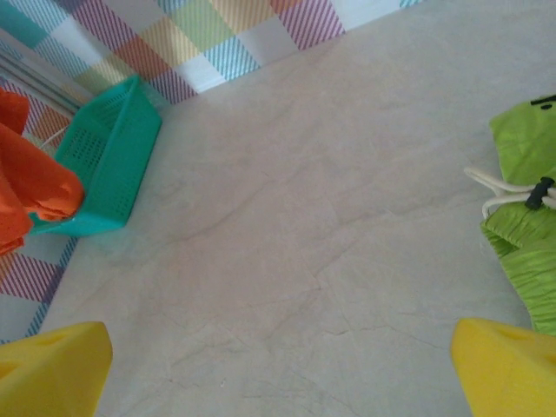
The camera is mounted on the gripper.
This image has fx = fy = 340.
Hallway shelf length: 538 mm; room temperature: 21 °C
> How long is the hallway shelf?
The hallway shelf is 538 mm long.
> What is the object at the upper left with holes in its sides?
A teal plastic basket
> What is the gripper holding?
The gripper isn't holding anything.
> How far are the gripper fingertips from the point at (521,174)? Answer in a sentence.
Distance is 28.3 cm.
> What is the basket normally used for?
Holding or storing small items
